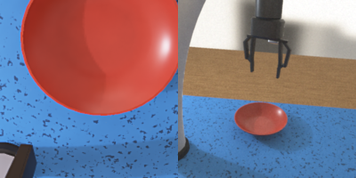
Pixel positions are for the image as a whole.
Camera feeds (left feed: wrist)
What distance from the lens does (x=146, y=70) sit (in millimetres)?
280

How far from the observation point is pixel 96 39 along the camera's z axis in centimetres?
27.4

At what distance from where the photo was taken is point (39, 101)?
325 millimetres

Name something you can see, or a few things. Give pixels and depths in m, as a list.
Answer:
- bowl (102, 36): 0.272 m

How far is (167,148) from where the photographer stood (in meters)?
0.36

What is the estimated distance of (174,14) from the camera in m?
0.23

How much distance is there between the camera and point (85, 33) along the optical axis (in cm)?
27.0
